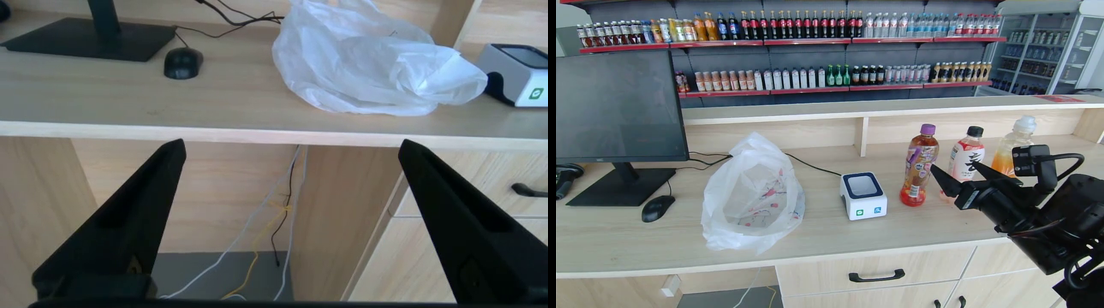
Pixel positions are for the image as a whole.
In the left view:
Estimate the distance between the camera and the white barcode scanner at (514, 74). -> 0.429 meters
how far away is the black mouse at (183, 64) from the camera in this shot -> 0.416 meters
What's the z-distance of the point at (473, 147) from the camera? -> 0.341 meters
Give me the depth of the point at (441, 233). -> 0.096 meters
